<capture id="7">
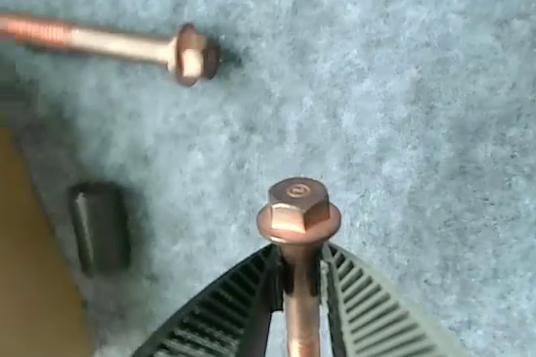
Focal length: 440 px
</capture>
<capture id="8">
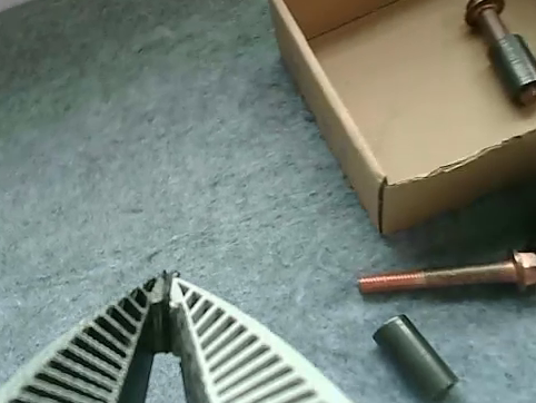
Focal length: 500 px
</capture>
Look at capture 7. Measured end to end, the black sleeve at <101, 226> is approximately 4 cm.
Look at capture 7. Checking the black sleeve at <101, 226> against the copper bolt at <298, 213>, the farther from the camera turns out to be the black sleeve.
